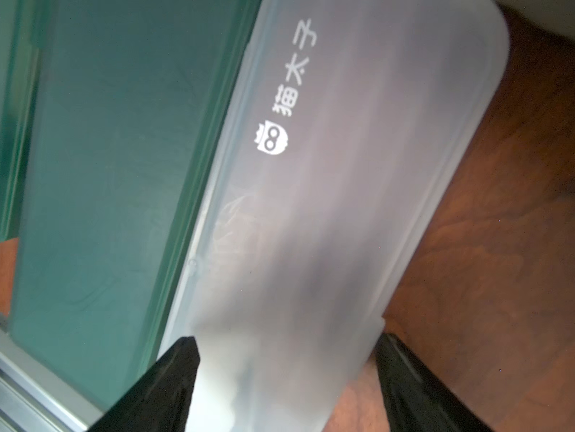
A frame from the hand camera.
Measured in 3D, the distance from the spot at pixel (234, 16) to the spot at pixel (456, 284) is 120 mm.
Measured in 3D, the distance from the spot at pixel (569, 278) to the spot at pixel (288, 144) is 107 mm.
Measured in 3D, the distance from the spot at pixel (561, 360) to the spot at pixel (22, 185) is 242 mm.
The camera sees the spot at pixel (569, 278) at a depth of 82 mm.
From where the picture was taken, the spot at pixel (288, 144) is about 90 mm away.
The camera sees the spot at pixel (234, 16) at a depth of 83 mm.
